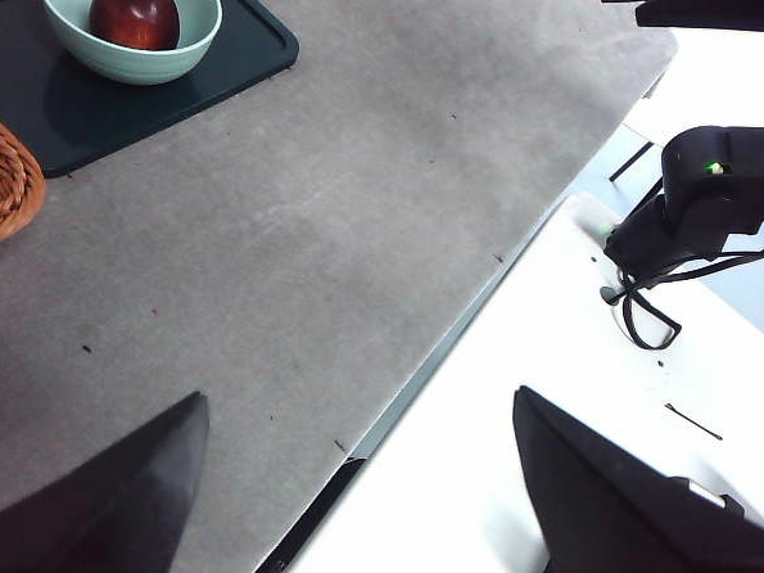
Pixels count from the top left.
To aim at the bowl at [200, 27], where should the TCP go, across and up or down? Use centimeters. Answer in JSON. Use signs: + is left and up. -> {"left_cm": 12.4, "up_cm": 8.5}
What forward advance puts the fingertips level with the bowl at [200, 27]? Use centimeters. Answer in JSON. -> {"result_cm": 37.7}
